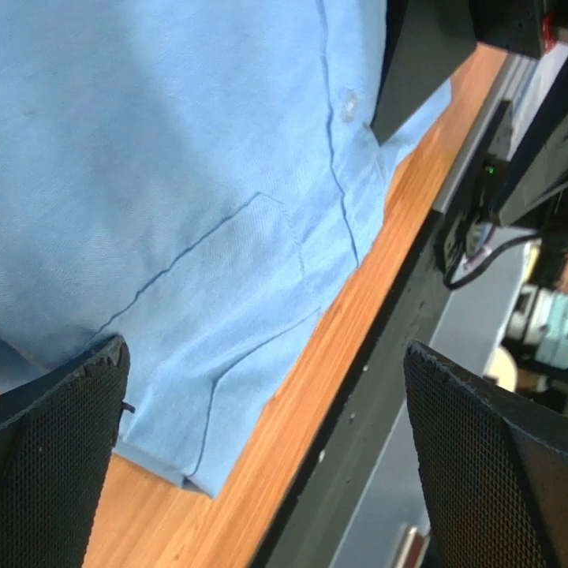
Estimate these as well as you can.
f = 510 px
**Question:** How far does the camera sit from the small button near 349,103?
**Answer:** 8.9 inches.

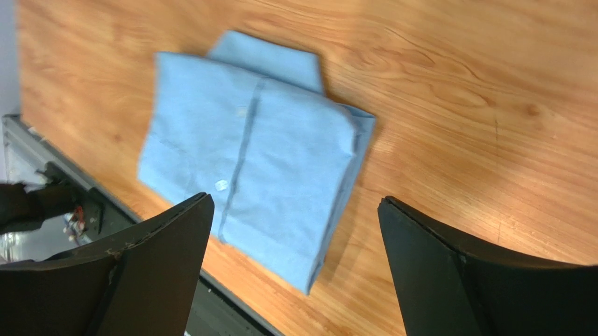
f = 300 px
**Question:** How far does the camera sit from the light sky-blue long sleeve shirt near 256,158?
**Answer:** 12.8 inches.

